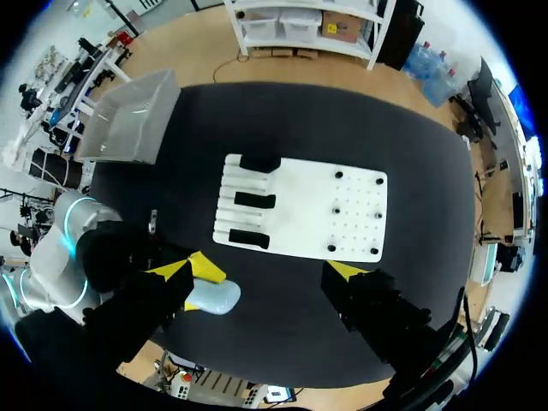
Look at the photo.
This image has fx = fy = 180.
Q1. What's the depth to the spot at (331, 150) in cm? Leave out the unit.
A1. 29.9

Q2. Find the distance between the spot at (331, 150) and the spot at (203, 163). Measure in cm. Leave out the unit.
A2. 24.1

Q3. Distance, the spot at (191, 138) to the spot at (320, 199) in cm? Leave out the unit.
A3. 28.4

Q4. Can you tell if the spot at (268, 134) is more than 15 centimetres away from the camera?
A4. Yes

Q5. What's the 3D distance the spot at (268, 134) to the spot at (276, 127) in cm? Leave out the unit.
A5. 2.2

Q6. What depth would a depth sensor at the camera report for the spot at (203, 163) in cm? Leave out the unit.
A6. 33.3

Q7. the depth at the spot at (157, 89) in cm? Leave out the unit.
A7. 28.6

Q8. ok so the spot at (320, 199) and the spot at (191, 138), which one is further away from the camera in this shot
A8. spot at (191, 138)

